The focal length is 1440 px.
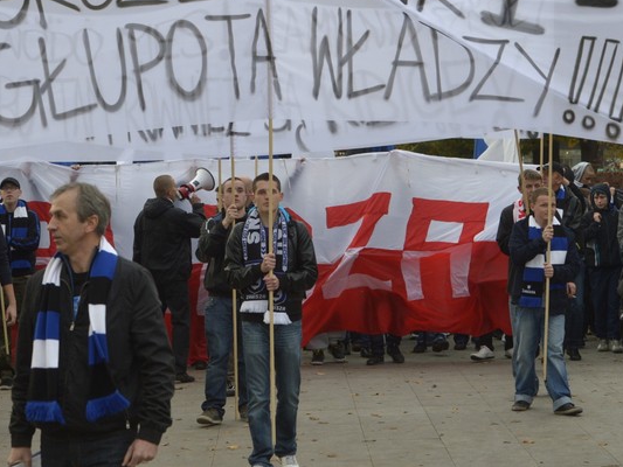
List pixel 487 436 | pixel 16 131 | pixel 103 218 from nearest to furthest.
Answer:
1. pixel 103 218
2. pixel 16 131
3. pixel 487 436

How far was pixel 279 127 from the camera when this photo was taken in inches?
406

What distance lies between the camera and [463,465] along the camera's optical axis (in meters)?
9.52

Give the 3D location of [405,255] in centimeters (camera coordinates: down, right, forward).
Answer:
(23, 100, 1553)

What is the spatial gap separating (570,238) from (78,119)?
481 centimetres

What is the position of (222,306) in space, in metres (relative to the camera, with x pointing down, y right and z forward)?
(0.58, -0.71, 11.48)

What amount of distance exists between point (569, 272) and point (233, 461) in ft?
11.6

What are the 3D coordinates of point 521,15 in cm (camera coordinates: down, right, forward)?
(-142, 137, 945)

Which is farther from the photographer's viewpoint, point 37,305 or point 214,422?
point 214,422

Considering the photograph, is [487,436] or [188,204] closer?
[487,436]

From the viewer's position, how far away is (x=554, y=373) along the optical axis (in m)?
11.5

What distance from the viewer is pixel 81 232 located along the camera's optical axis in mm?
5331

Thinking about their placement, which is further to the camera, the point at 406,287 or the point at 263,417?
the point at 406,287

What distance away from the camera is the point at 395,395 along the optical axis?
12.8 m

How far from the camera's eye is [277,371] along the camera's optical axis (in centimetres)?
909

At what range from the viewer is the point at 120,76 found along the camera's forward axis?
9.11m

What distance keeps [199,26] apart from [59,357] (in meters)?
4.30

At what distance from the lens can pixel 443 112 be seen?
371 inches

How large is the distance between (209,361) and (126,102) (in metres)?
2.95

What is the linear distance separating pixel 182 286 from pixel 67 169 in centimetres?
301

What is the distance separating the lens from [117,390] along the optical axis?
17.4ft

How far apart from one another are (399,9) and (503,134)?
30.1ft

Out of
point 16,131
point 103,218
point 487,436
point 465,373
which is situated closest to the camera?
point 103,218
